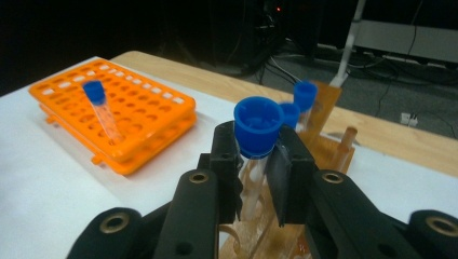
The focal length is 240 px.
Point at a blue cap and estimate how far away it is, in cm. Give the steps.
Location: (258, 112)
Edges: (259, 97), (259, 157)
Size in pixels = 157 - 97 = 60 px
True size: about 1.9 cm
Depth = focal length * true size / size in pixels = 240 * 1.9 / 60 = 7.6 cm
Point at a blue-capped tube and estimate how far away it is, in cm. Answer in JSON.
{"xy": [93, 87], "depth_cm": 20.2}
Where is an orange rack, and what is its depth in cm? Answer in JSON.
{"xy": [153, 110], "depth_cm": 28.9}
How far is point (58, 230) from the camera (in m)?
0.23
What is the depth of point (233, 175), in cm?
7.2
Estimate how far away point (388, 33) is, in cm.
130.6
